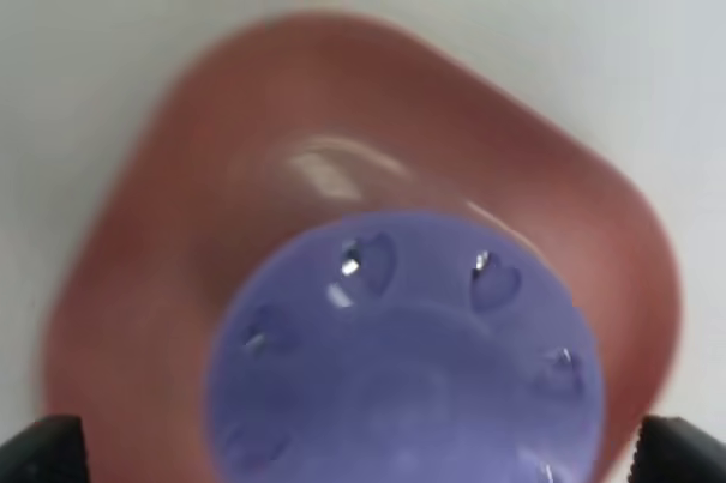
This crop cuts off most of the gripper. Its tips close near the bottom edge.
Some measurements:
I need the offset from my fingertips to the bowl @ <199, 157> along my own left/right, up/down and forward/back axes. 0.040 m left; 0.035 m up; 0.085 m forward.
